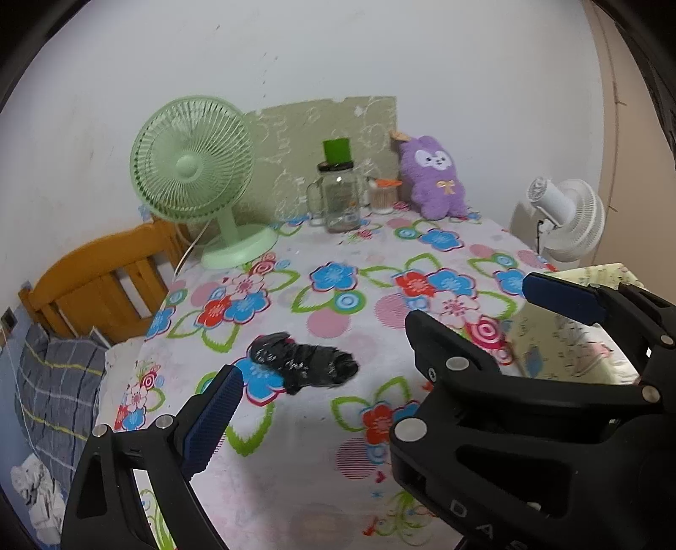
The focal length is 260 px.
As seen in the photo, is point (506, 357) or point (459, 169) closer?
point (506, 357)

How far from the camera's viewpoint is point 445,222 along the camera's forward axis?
526mm

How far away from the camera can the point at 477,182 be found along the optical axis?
65.5cm

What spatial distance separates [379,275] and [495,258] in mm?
214

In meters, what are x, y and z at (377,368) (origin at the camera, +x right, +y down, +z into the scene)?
(0.038, 0.075, 0.260)

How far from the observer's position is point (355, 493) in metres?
0.162

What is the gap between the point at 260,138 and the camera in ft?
1.639

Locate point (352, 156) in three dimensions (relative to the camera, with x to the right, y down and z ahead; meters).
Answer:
(0.029, -0.338, 0.568)

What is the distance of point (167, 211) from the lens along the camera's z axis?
1.156 ft

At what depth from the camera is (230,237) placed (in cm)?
49.8

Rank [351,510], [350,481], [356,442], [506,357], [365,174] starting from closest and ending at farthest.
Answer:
[351,510]
[350,481]
[356,442]
[506,357]
[365,174]

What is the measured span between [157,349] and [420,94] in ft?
2.526

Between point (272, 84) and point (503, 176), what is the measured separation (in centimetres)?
71.9

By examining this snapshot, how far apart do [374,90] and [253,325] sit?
579 millimetres

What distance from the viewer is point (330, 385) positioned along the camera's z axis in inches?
9.86

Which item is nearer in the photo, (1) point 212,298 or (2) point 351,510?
(2) point 351,510

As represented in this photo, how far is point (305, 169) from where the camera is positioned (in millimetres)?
565

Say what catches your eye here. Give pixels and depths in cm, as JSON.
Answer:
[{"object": "crumpled black sock", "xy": [302, 364], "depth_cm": 24.1}]
